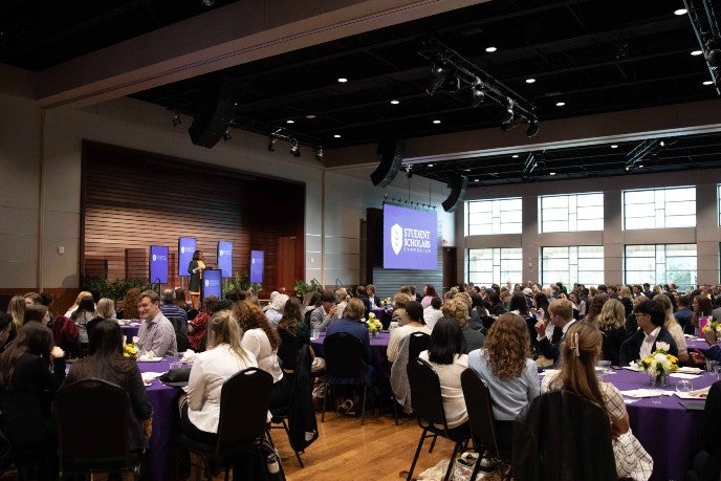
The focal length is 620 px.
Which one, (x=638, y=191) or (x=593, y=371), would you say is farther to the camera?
(x=638, y=191)

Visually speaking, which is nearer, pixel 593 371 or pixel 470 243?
pixel 593 371

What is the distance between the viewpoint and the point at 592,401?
9.40 feet

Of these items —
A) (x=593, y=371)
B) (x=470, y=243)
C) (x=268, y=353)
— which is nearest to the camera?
(x=593, y=371)

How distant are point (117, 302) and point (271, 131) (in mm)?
5179

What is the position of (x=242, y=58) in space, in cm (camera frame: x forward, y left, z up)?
(811, 154, 237)

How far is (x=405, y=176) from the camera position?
19178 millimetres

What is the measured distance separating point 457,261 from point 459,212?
5.90 ft

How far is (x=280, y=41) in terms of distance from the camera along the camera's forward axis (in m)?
7.61

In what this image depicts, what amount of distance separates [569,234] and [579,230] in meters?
0.33

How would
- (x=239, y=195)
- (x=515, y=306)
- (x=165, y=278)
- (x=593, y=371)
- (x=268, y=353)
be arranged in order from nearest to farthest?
(x=593, y=371), (x=268, y=353), (x=515, y=306), (x=165, y=278), (x=239, y=195)

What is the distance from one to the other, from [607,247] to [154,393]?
754 inches

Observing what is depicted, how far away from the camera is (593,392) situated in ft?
9.68

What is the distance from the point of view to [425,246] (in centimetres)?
1960

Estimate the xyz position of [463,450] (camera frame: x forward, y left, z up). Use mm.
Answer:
(4344, -722, -1469)

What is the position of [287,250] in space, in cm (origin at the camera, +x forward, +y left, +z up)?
(1542, 181, -26)

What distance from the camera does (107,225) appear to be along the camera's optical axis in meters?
11.8

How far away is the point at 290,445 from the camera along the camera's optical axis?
5376 millimetres

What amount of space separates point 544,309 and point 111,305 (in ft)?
19.2

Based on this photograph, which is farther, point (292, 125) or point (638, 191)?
point (638, 191)

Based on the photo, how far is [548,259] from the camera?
21.7 meters

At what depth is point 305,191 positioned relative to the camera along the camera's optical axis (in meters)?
15.5

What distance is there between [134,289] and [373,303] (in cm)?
554
